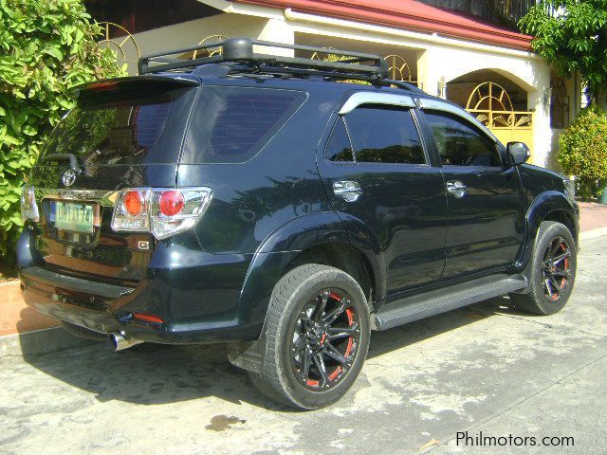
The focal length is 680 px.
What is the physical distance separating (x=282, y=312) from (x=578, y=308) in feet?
12.1

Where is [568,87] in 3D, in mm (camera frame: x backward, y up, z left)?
(-16234, 3323, -6296)

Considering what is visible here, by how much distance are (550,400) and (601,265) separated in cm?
474

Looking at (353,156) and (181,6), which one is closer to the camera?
(353,156)

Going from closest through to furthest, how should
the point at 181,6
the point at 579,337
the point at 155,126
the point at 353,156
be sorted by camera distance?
the point at 155,126 < the point at 353,156 < the point at 579,337 < the point at 181,6

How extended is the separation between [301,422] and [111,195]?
1633 mm

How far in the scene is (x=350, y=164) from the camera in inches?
167

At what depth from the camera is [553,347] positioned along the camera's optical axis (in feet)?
16.8

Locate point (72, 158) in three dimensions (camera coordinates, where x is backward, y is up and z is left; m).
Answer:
(-3.92, 0.39, 1.32)

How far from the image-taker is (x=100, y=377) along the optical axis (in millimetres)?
4625

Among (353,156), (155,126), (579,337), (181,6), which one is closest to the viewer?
(155,126)

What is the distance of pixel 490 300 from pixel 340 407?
121 inches

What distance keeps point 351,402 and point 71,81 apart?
13.2ft

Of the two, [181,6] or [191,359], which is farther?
[181,6]

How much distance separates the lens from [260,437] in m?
3.64

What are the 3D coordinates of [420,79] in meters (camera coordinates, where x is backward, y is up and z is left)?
(-11.65, 2.53, -2.00)

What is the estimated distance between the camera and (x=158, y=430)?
374 cm

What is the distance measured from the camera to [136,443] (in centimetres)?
359

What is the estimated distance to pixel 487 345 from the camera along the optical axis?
5223mm

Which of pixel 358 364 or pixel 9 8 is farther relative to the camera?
pixel 9 8

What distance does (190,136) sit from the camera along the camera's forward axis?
11.6ft

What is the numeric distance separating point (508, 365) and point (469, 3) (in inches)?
498

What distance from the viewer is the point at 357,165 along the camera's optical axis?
429 centimetres
